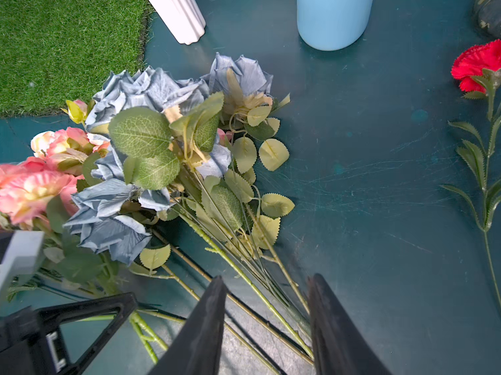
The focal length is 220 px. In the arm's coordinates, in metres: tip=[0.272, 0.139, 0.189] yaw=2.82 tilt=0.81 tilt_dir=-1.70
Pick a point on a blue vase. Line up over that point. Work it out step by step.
Blue vase: at (334, 1)
Where the gripper would land: (293, 264)
Error right in the picture ≈ 0.064 m
Error up in the picture ≈ 0.268 m
Picture right, in the arm's axes = (cos(yaw), sin(yaw)) = (cos(2.82), sin(2.82)) = (-0.949, 0.316)
Picture up, in the arm's axes = (-sin(yaw), cos(yaw)) = (-0.316, -0.949)
Move = error right × picture right + error up × picture up = 0.064 × (-0.949, 0.316) + 0.268 × (-0.316, -0.949) = (-0.145, -0.234) m
Goal = tip + move = (0.272, 0.139) + (-0.145, -0.234) = (0.127, -0.095) m
Distance to move = √((-0.145)² + (-0.234)²) = 0.275 m
Lined up to begin with (within 0.02 m)? 0.275 ≥ 0.02, so no
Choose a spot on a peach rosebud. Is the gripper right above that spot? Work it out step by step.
Peach rosebud: at (25, 195)
Where the gripper would land: (293, 264)
Error right in the picture ≈ -0.255 m
Error up in the picture ≈ 0.060 m
Picture right, in the arm's axes = (cos(yaw), sin(yaw)) = (cos(2.82), sin(2.82)) = (-0.949, 0.316)
Picture up, in the arm's axes = (-sin(yaw), cos(yaw)) = (-0.316, -0.949)
Move = error right × picture right + error up × picture up = -0.255 × (-0.949, 0.316) + 0.060 × (-0.316, -0.949) = (0.223, -0.138) m
Goal = tip + move = (0.272, 0.139) + (0.223, -0.138) = (0.495, 0.001) m
Distance to move = √(0.223² + (-0.138)²) = 0.262 m
Lined up (within 0.02 m)? 0.262 ≥ 0.02, so no
